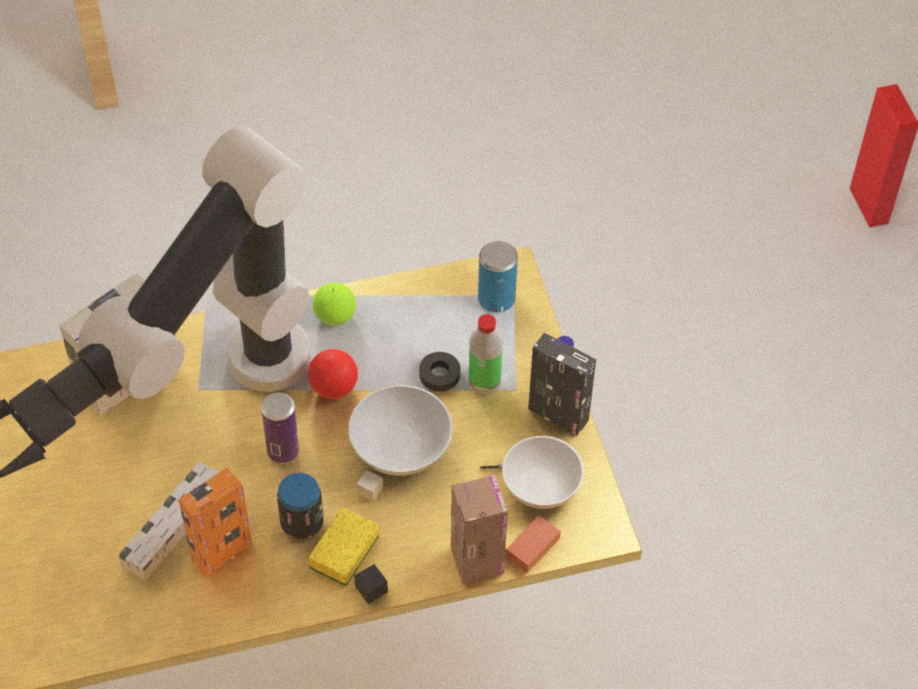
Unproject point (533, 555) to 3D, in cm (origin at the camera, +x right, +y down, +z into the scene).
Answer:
(11.7, 33.0, 289.4)

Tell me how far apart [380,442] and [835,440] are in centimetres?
116.7

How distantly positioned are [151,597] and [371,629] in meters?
0.735

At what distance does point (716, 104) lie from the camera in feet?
14.219

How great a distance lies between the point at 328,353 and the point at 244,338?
0.462 ft

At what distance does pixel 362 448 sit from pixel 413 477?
96mm

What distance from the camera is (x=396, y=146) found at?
4246mm

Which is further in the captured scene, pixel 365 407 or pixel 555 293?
pixel 555 293

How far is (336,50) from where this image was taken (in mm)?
4425

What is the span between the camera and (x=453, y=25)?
447.9cm

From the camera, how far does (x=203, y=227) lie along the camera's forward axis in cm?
272.7

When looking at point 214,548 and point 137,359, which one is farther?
point 214,548

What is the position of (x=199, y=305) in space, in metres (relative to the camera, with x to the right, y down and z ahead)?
(-0.556, -0.084, 3.971)

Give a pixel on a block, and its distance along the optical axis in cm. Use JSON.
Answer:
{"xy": [371, 583], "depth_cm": 284.7}

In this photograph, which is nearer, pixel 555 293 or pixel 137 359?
pixel 137 359

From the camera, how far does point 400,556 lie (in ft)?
9.574

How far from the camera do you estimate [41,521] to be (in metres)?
2.949

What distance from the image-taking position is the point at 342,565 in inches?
113.07
